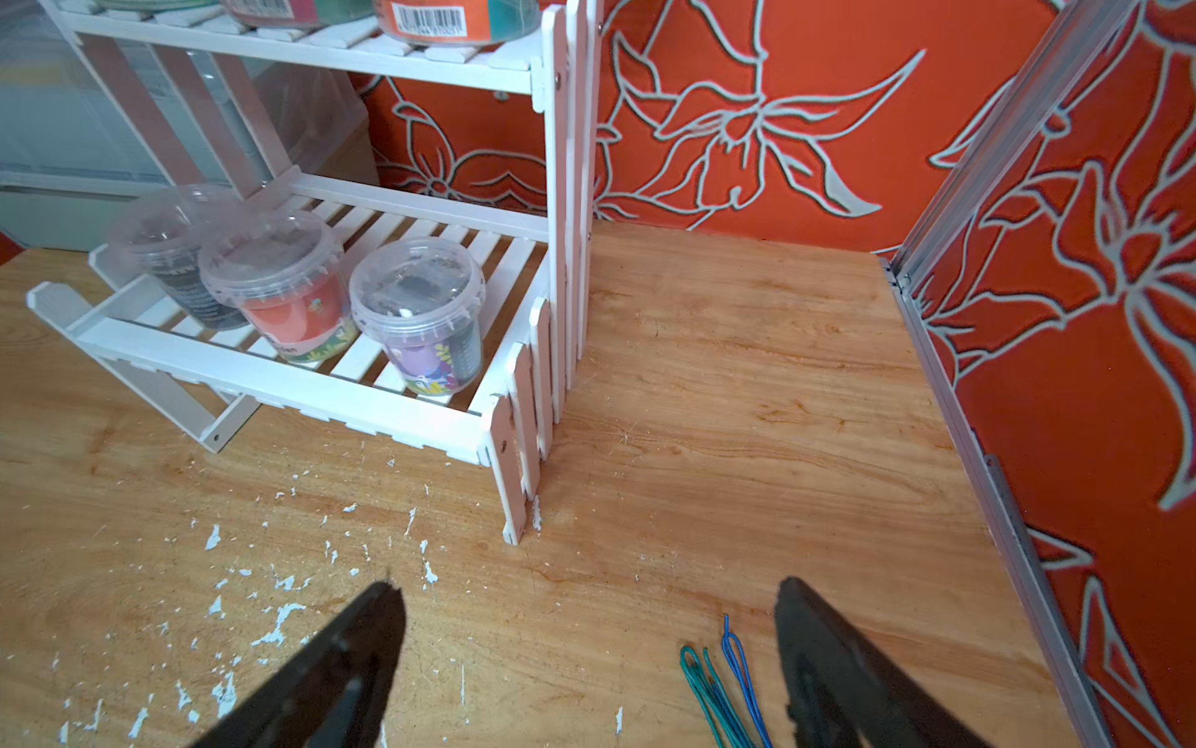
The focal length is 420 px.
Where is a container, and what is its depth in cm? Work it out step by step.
Position in the image: (417, 287)
Edge pixels: (354, 316), (478, 316)
Span in pixels = 478 - 354 = 124 px
Actual span: about 6.4 cm
Distance from the camera = focal length * actual span / span in pixels = 420 * 6.4 / 124 = 21.7 cm
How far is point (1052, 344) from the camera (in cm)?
39.4
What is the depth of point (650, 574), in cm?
32.0
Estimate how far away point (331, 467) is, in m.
0.365
